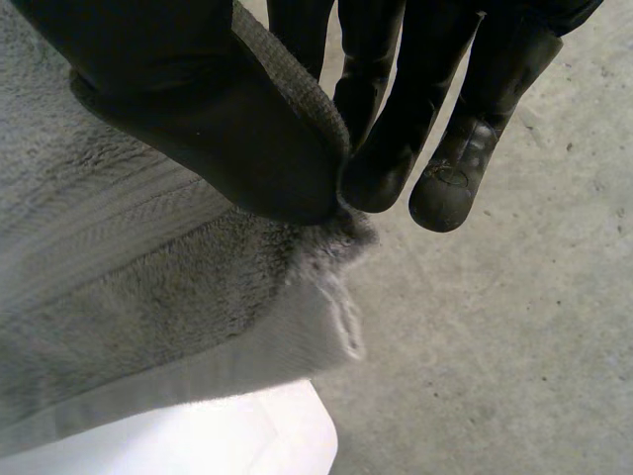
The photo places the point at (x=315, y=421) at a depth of 71.6 cm.
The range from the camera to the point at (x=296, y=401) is 69.9 cm.
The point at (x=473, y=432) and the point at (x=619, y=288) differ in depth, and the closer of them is the point at (x=619, y=288).
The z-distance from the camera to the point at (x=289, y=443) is 62.2 cm.
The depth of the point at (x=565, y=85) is 58.3 cm.
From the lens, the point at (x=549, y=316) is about 62.9 cm away.
